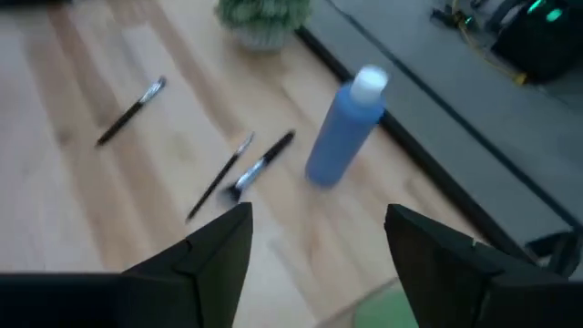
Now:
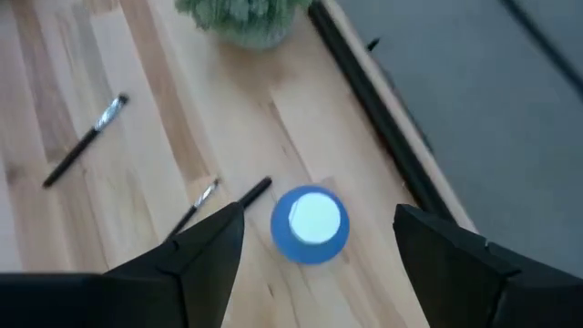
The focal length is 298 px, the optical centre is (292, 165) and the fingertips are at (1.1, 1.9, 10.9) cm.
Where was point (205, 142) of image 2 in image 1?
[234, 111]
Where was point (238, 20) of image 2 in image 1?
[265, 18]
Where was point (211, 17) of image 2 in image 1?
[245, 16]
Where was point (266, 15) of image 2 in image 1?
[283, 16]
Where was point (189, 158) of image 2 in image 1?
[226, 121]
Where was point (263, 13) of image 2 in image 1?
[283, 14]
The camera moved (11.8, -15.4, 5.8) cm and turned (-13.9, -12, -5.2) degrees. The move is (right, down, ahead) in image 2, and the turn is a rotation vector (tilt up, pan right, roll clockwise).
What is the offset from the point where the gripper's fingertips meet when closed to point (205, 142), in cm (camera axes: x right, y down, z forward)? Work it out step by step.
Same point in image 1: (234, 111)
Lens distortion: small
Corrected for the turn = (234, 111) rotated by (13.9, 12, 5.2) degrees = (304, 30)
Parallax in y = 30 - 142 = -112 px
Pixels from centre = 30 - 165 = -135 px
Depth = (focal length * move down - pixels from centre * move ahead) / parallax = (298 * (-15.4) - (-135) * 5.8) / (-112) = (-4589.2 - (-783)) / (-112) = -3806.2 / (-112) = 34.0 cm
Right of the camera = (x - centre x) * depth / focal length = (205 - 292) * 34.0 / 298 = -9.9 cm
Down from the camera = (y - centre y) * depth / focal length = (142 - 165) * 34.0 / 298 = -2.6 cm
From the fingertips = (right, down, depth) - fingertips = (-9.9, -2.6, 34.0) - (1.1, 1.9, 10.9) = (-11.0, -4.5, 23.1) cm
Between the fingers? no
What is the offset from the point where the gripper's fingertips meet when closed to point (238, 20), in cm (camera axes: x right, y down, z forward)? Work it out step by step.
Same point in image 1: (265, 18)
Lens distortion: small
Corrected for the turn = (265, 18) rotated by (13.9, 12, 5.2) degrees = (348, -88)
Parallax in x = 348 - 238 = 110 px
Pixels from centre = 348 - 292 = 56 px
Depth = (focal length * move right - pixels from centre * move ahead) / parallax = (298 * 11.8 - 56 * 5.8) / 110 = (3516.4 - 324.8) / 110 = 3191.6 / 110 = 29.0 cm
Right of the camera = (x - centre x) * depth / focal length = (238 - 292) * 29.0 / 298 = -5.3 cm
Down from the camera = (y - centre y) * depth / focal length = (20 - 165) * 29.0 / 298 = -14.1 cm
From the fingertips = (right, down, depth) - fingertips = (-5.3, -14.1, 29.0) - (1.1, 1.9, 10.9) = (-6.4, -16.0, 18.1) cm
Between the fingers? no
